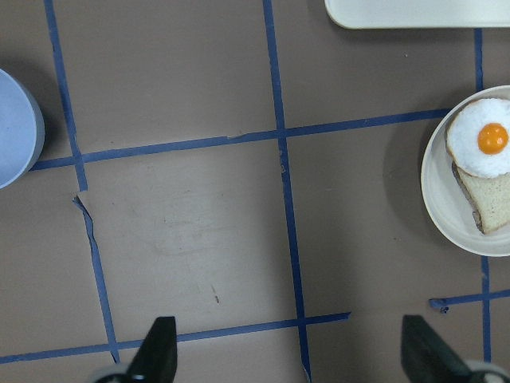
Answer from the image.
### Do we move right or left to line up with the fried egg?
Right, judging by the image.

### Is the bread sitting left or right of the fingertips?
Going by the photo, right.

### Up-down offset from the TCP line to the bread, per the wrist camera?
A correction of 2 centimetres up.

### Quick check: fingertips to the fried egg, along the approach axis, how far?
The fried egg is 27 centimetres ahead.

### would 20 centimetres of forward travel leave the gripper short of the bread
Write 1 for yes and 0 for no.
1

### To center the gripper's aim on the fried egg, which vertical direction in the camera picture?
Go up to aim at the fried egg.

